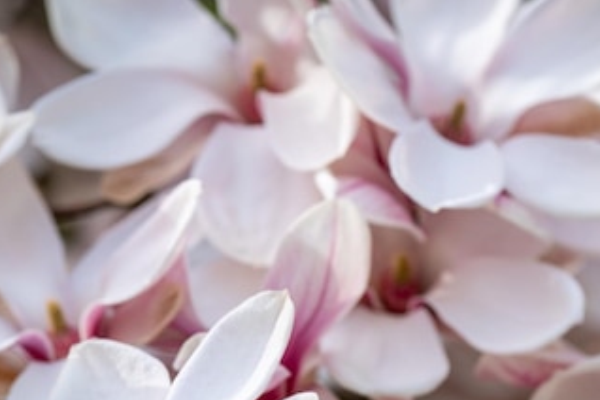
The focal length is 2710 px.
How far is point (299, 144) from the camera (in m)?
1.057
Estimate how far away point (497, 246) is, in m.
1.081
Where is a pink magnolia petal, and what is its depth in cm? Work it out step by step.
Location: (121, 116)
Endpoints: (34, 133), (221, 97)
Span in the image = sqrt((221 - 34)**2 + (133 - 97)**2) = 190 px
Actual span ~ 7.7 cm
Depth = focal length * actual span / span in the image = 2710 * 7.7 / 190 = 109.8 cm
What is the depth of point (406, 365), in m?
1.038
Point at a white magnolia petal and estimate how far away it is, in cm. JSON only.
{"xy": [221, 387], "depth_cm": 91.3}
